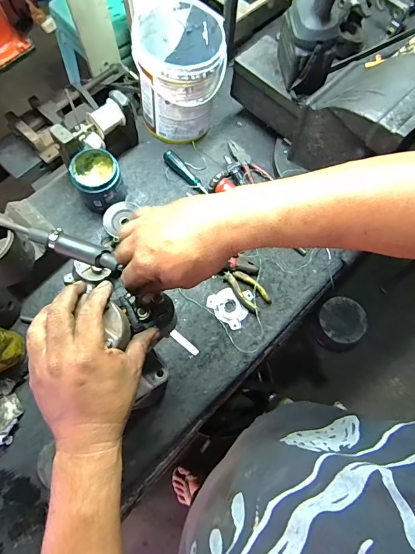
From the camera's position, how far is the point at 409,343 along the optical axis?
1.541 meters

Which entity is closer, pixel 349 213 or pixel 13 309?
pixel 349 213

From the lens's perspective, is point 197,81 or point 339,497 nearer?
point 339,497

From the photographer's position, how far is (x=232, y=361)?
0.691m

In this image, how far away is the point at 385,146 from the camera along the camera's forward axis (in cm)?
56.0

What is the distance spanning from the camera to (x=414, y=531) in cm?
21.4

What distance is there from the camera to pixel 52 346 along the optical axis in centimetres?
34.5

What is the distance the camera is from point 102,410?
13.57 inches

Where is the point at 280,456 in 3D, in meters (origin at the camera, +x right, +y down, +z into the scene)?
(0.072, 0.179, 0.360)

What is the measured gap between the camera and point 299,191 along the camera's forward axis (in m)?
0.328

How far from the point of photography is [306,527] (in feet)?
0.887

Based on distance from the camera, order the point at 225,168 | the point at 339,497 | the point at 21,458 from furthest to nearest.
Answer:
1. the point at 225,168
2. the point at 21,458
3. the point at 339,497

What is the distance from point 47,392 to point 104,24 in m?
1.148

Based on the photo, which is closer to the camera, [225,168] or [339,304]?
[225,168]

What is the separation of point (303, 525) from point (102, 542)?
0.582 feet

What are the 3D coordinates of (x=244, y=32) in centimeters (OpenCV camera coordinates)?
(9.8, -63.6, 95.7)

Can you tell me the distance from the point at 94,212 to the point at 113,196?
0.182 feet

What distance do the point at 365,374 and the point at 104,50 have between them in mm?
1603

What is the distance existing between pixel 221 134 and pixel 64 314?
655mm

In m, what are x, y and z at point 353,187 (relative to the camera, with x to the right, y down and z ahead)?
(0.124, -0.076, 0.310)

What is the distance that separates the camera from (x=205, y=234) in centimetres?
34.0

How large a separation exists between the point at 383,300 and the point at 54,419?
1.523 metres

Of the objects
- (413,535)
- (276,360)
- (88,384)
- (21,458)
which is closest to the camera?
(413,535)
